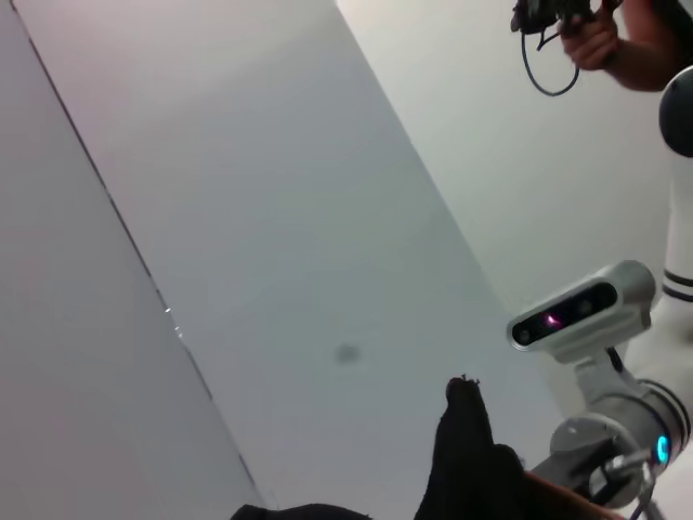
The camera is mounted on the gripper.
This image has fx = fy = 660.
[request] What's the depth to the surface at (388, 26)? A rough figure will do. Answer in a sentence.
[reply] Its depth is about 128 centimeters.
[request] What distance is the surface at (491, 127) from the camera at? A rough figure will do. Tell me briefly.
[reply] Approximately 121 centimeters.
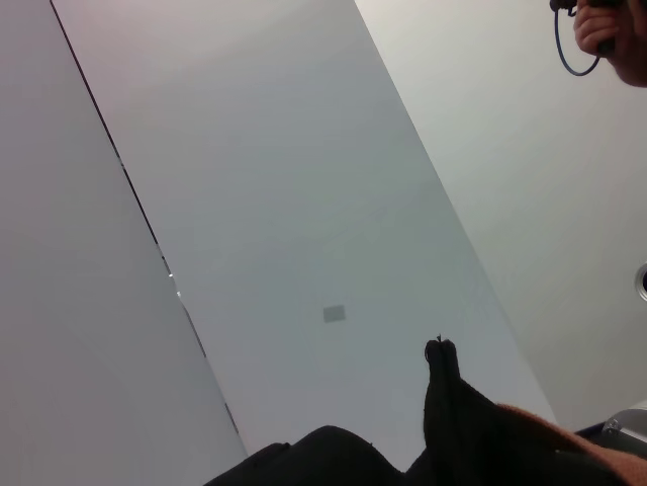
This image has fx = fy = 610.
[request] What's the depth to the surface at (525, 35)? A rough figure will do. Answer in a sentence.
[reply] Its depth is about 116 centimeters.
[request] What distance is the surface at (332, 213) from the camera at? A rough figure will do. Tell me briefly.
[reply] Approximately 86 centimeters.
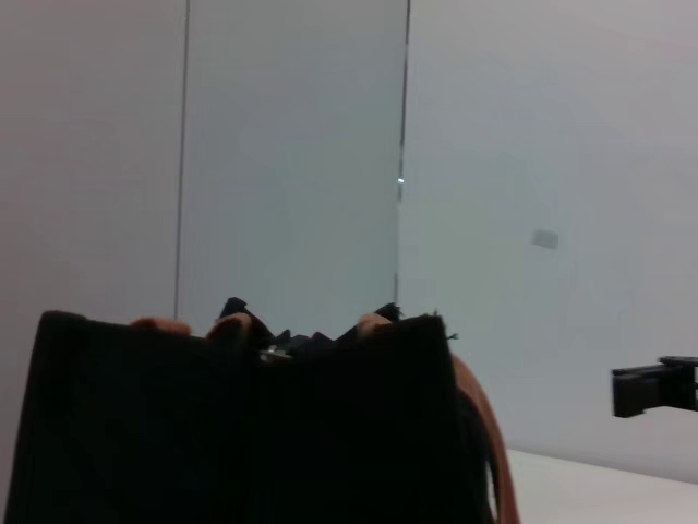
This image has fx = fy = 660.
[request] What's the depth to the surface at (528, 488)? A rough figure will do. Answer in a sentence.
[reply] Its depth is about 71 centimeters.
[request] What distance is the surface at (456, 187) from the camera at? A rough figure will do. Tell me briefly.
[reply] Approximately 91 centimeters.
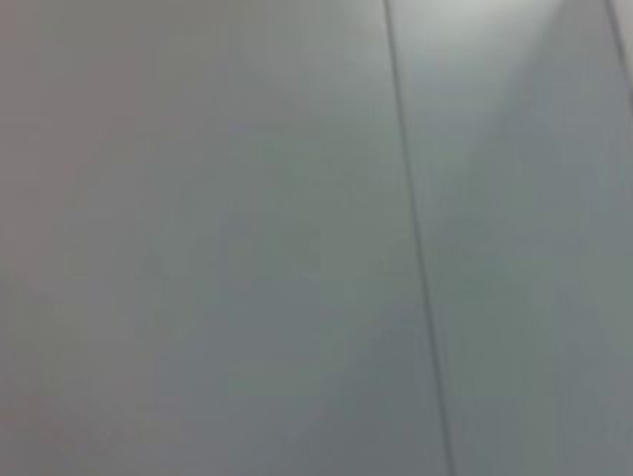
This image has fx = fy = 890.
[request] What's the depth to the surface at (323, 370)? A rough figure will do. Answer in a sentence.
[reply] Its depth is about 72 centimeters.
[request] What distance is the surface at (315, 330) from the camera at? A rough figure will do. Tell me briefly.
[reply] Approximately 73 centimeters.
